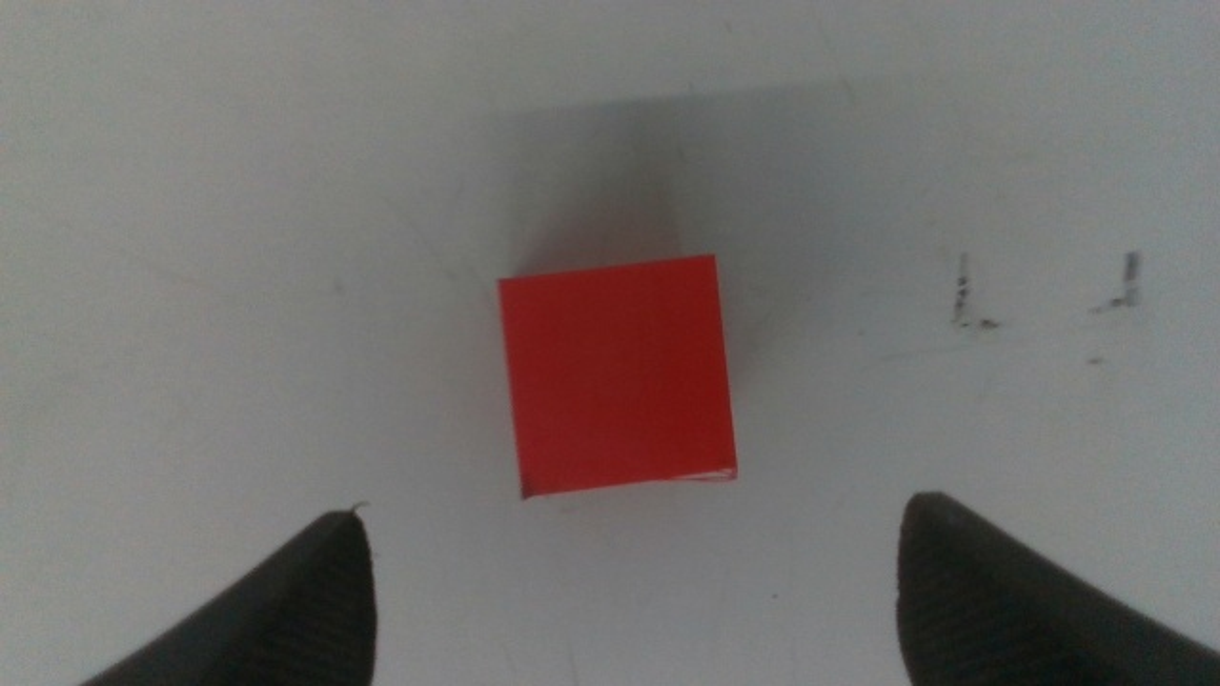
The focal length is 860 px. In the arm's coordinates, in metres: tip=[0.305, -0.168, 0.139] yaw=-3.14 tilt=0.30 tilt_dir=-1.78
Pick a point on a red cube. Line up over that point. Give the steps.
Red cube: pixel (614, 374)
Where the gripper would land: (615, 449)
Error right in the picture ≈ 0.000 m
Error up in the picture ≈ 0.016 m
Picture right, in the arm's axes = (cos(yaw), sin(yaw)) = (cos(-3.14), sin(-3.14)) = (-1.000, -0.002)
Picture up, in the arm's axes = (-sin(yaw), cos(yaw)) = (0.002, -1.000)
Move = error right × picture right + error up × picture up = 0.000 × (-1.000, -0.002) + 0.016 × (0.002, -1.000) = (0.000, -0.016) m
Goal = tip + move = (0.305, -0.168) + (0.000, -0.016) = (0.305, -0.184) m
Distance to move = √(0.000² + (-0.016)²) = 0.016 m
Already lined up (within 0.02 m)? 0.016 < 0.02, so yes
